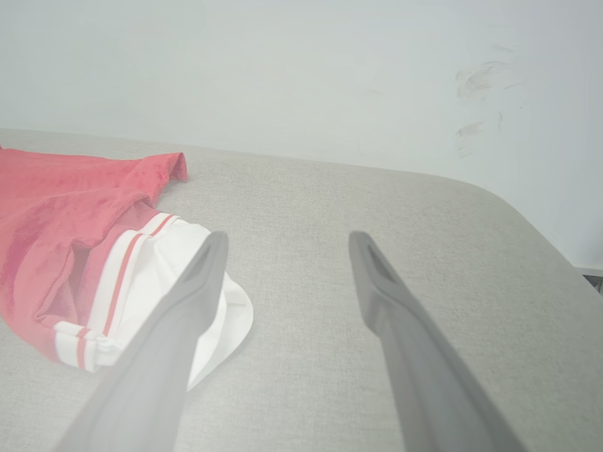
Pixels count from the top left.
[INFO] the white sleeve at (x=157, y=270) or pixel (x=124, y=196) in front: the white sleeve at (x=157, y=270)
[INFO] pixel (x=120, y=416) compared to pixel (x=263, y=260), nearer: pixel (x=120, y=416)
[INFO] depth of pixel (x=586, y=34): 51.1 centimetres
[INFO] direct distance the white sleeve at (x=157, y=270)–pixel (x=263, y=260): 8.2 centimetres
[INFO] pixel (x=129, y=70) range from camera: 54.9 centimetres
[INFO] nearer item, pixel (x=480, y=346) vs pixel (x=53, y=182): pixel (x=480, y=346)
